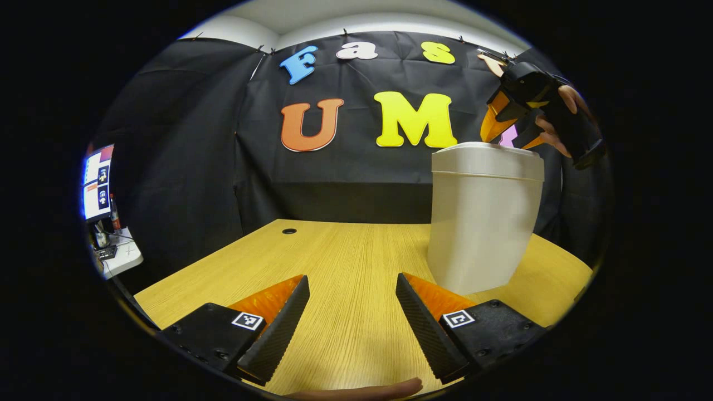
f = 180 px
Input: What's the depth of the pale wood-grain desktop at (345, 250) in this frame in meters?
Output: 0.455
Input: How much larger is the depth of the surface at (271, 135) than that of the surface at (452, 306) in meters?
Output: 0.592
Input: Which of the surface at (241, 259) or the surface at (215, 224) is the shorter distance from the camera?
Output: surface at (241, 259)
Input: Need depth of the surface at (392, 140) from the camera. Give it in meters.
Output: 0.648
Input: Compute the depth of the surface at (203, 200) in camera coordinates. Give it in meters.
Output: 0.549
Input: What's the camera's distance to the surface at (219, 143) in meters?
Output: 0.584
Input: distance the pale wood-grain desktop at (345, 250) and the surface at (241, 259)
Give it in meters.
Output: 0.278
